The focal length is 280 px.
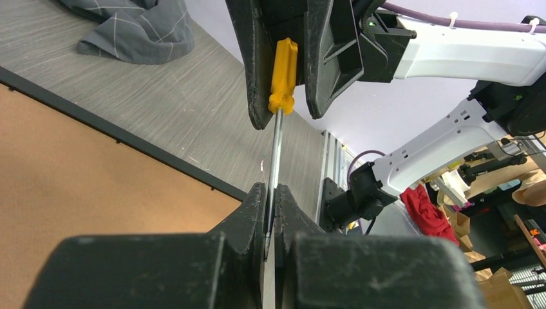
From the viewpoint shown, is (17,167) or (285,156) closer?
(17,167)

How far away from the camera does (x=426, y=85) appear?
2.315 feet

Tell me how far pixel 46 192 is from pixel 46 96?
0.398 feet

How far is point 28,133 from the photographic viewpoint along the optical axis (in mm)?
292

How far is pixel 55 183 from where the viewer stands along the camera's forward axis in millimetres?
282

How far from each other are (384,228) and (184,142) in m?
0.564

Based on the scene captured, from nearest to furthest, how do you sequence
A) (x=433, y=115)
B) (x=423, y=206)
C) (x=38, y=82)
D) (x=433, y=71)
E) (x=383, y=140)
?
(x=433, y=71)
(x=38, y=82)
(x=433, y=115)
(x=383, y=140)
(x=423, y=206)

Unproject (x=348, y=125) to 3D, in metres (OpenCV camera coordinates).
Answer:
(0.224, -0.090, 0.821)

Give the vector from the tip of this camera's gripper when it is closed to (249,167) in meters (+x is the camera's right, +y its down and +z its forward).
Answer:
(-0.041, 0.002, 0.375)

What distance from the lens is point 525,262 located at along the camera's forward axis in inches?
99.14

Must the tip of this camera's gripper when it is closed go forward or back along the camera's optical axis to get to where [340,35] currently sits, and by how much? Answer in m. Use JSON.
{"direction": "forward", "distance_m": 0.043}

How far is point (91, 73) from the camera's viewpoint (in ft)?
1.337

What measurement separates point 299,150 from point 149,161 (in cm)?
38.3

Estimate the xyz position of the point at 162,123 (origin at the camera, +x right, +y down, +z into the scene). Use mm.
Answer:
(-176, -52, 444)

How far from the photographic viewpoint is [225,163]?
0.489 m

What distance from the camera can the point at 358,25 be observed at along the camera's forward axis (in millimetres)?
267

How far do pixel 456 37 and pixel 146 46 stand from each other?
455 millimetres

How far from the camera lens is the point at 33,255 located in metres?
0.242

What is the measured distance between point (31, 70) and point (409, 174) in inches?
22.52

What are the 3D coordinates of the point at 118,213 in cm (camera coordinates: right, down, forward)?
(-17.1, 6.3, 30.7)

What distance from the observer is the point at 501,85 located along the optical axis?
0.371m

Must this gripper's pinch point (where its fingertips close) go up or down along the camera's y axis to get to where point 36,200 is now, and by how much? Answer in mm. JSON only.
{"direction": "down", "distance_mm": 25}

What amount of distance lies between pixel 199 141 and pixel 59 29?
0.865 feet

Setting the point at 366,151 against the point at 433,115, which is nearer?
the point at 433,115

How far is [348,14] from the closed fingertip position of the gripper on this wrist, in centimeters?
13.0

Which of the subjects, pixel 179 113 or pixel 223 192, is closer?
pixel 223 192

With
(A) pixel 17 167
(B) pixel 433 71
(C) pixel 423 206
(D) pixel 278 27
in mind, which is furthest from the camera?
(C) pixel 423 206
